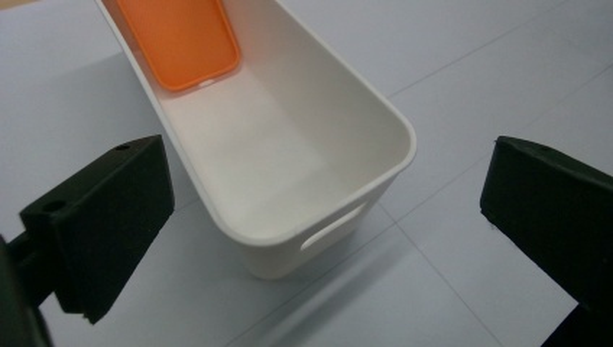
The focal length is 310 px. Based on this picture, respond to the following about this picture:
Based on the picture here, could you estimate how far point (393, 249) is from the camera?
0.701ft

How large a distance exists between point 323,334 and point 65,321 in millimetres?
149

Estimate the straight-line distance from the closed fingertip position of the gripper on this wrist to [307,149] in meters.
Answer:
0.140

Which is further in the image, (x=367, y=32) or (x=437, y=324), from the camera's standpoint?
(x=367, y=32)

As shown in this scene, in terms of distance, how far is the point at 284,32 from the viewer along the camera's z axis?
20.1 cm

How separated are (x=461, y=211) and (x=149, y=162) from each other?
0.718ft

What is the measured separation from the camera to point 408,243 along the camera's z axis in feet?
0.710

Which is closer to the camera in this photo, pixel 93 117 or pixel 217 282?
pixel 217 282

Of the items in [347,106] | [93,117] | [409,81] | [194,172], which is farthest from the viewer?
[409,81]

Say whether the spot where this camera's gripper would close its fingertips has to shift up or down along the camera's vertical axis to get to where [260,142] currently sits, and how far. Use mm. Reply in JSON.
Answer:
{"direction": "up", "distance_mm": 20}

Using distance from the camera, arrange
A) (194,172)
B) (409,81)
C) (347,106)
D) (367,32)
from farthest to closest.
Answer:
(367,32)
(409,81)
(347,106)
(194,172)

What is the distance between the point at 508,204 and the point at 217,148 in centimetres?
20.4

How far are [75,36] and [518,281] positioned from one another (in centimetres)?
42.6

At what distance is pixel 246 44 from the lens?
26.2 cm

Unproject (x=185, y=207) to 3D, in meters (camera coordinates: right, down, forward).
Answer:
(-0.084, 0.024, 0.219)

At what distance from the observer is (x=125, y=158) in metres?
0.073

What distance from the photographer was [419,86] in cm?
29.3

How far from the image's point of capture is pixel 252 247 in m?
0.117

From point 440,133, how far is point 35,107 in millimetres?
335

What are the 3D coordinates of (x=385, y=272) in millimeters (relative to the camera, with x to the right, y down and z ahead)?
(52, 65, 206)

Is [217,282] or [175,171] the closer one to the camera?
[217,282]

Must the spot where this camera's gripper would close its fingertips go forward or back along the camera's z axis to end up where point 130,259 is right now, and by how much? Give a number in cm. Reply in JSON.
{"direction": "back", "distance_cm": 3.6}

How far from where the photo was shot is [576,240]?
0.064 metres

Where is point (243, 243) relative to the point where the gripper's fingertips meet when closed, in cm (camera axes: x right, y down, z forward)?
(-2.8, 3.0, 0.6)

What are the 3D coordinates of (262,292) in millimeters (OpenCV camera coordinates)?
(-27, 74, 194)

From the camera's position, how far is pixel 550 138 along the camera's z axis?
272 millimetres

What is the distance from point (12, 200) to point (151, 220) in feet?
0.686
